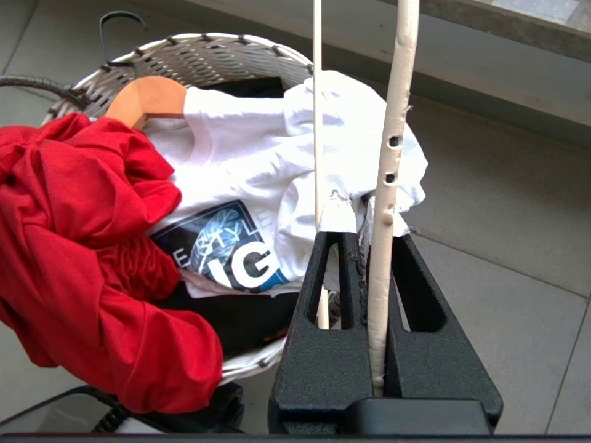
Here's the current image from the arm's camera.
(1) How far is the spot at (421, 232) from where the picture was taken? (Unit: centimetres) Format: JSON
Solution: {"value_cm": 67.0}
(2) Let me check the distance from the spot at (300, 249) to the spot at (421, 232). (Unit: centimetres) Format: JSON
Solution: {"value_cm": 38.2}
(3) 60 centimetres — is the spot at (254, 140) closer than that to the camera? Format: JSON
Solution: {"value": true}
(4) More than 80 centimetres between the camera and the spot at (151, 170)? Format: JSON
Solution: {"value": false}
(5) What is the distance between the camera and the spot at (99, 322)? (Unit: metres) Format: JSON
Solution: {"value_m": 0.325}
